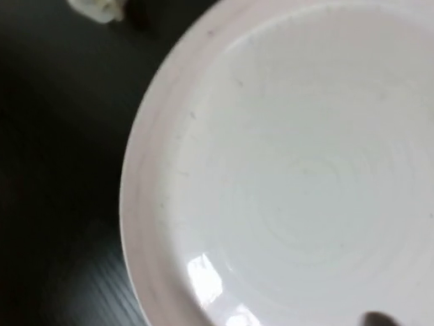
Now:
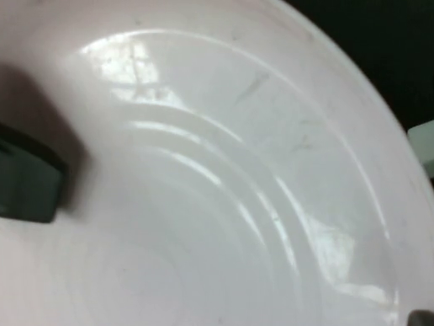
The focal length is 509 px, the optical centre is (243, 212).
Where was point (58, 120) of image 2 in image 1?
out of view
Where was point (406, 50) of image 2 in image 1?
out of view
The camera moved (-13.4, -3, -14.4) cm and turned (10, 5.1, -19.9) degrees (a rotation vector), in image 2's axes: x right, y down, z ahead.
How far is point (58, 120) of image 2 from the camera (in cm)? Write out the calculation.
Same point in image 1: out of view, so can't triangulate
Depth ≈ 16.8 cm
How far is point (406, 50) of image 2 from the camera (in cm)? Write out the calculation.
Same point in image 1: out of view, so can't triangulate
Depth ≈ 45.3 cm
